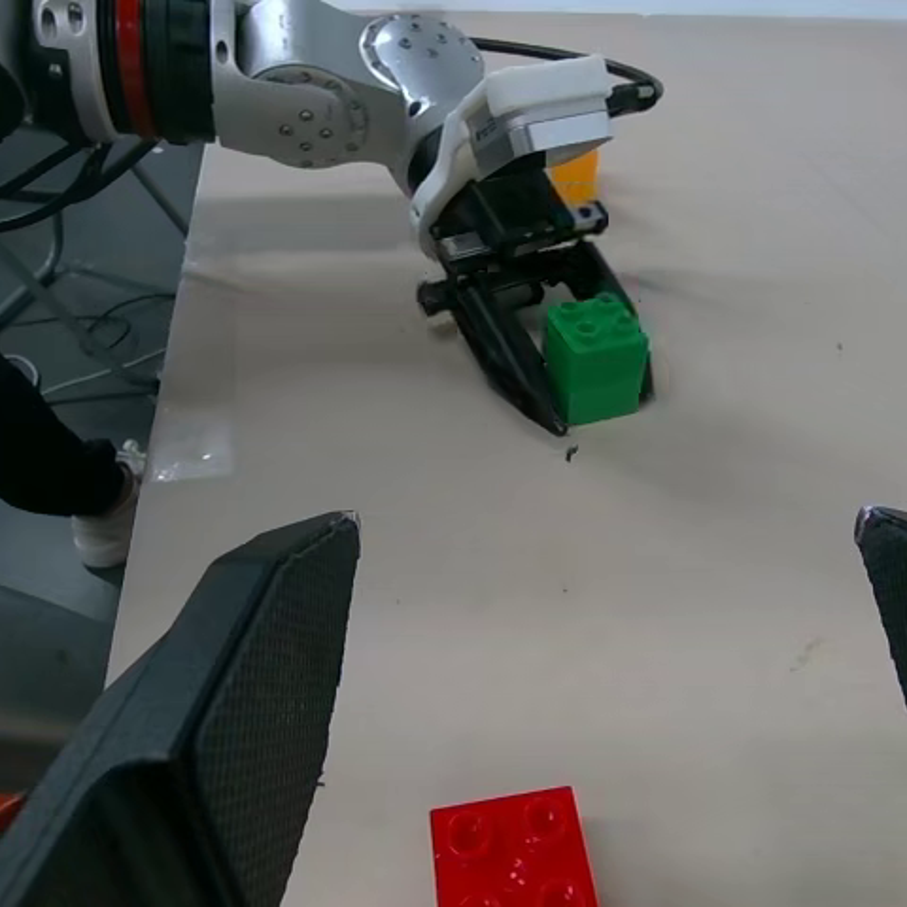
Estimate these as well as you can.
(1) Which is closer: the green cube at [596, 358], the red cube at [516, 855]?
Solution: the red cube
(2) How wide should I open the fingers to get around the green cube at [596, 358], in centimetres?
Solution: 4cm
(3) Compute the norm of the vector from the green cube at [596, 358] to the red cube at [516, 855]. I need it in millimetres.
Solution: 176mm
